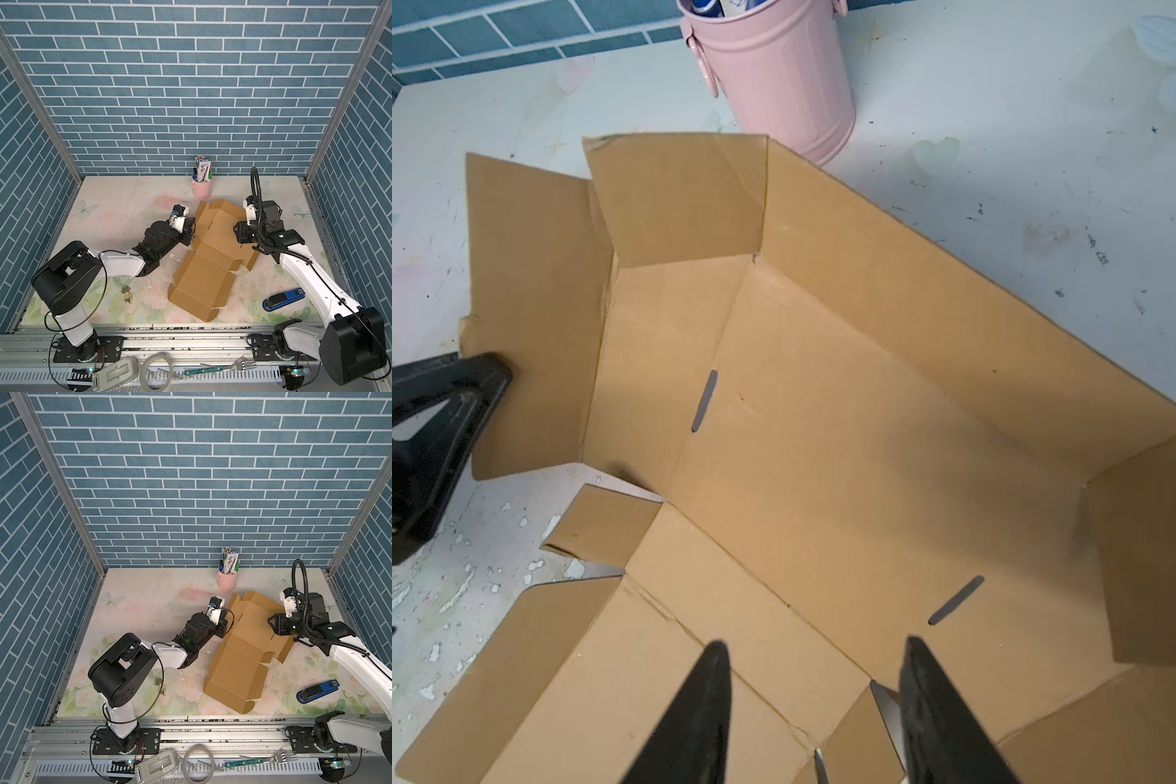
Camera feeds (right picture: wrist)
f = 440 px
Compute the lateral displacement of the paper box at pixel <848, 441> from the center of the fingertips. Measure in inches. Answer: Right by 0.8 inches
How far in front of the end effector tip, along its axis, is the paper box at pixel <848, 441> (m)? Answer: 0.108 meters
